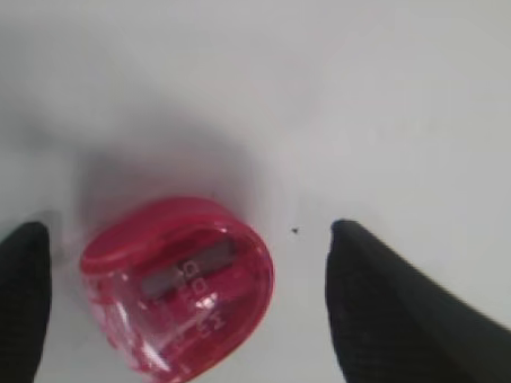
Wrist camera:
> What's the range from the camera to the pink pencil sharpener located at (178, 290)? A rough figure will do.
12cm.
